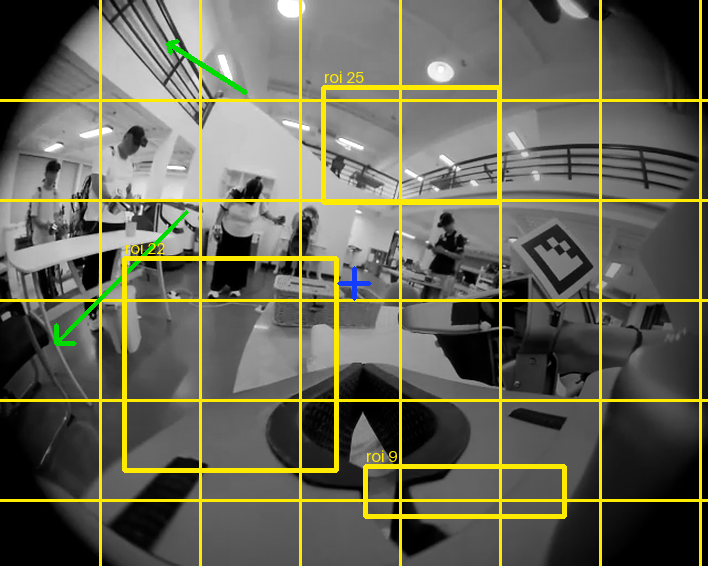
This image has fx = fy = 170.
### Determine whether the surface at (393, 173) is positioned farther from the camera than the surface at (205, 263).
yes

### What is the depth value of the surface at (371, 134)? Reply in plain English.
It's roughly 5.77 m from the lens.

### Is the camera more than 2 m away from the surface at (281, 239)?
yes

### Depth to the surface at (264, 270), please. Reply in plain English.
The surface at (264, 270) sits about 3.24 m away.

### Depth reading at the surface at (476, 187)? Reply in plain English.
Close to 2.68 m.

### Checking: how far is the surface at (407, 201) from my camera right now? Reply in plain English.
Approximately 4.80 m.

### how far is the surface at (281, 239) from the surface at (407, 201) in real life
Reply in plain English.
I'd say 3.85 m.

